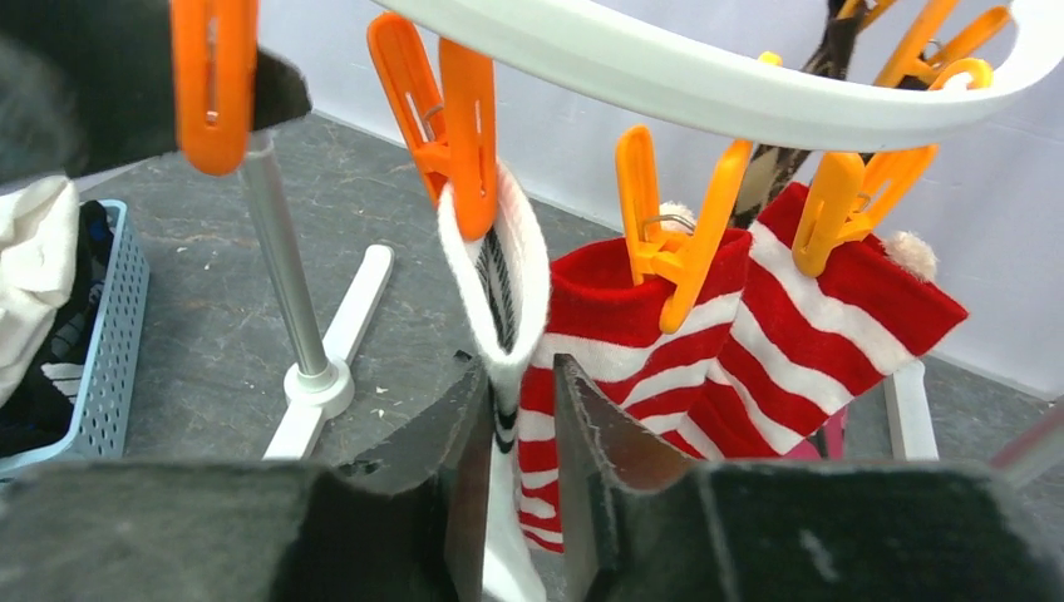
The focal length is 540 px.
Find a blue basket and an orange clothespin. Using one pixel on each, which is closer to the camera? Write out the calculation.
Blue basket: pixel (94, 439), depth: about 39.9 cm
Orange clothespin: pixel (212, 25), depth: about 13.1 cm
Compare the depths: 13.1 < 39.9
Answer: orange clothespin
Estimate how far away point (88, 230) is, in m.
0.507
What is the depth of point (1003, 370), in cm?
59.2
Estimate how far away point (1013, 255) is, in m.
0.527
